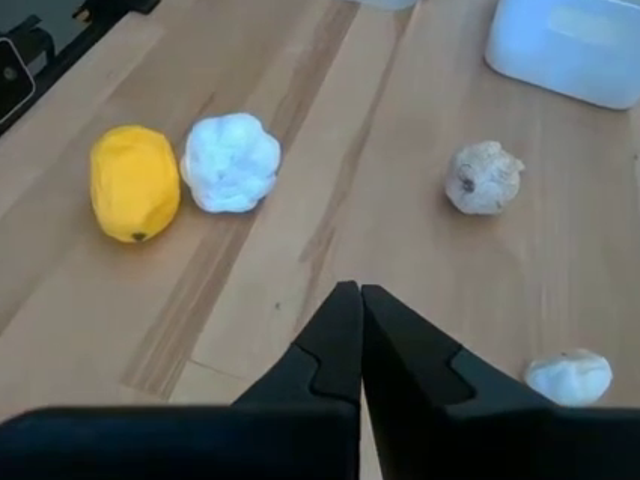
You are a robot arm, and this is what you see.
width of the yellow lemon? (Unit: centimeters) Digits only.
4.5
